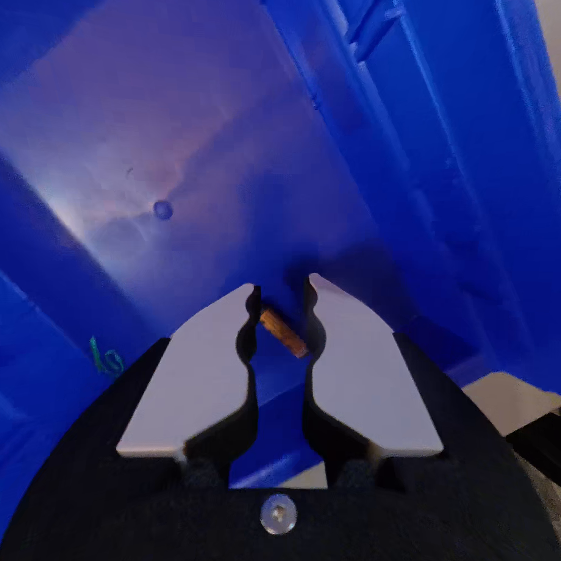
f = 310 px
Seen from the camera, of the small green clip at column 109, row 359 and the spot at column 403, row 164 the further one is the small green clip at column 109, row 359.
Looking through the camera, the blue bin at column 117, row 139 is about 6.0 inches away.
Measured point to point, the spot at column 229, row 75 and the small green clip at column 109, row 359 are 6.4 inches apart.
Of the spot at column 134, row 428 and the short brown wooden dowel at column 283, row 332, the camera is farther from the short brown wooden dowel at column 283, row 332.
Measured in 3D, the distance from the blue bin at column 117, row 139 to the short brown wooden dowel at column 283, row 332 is 4.9 inches.
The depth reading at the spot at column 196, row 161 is 6.1 inches.
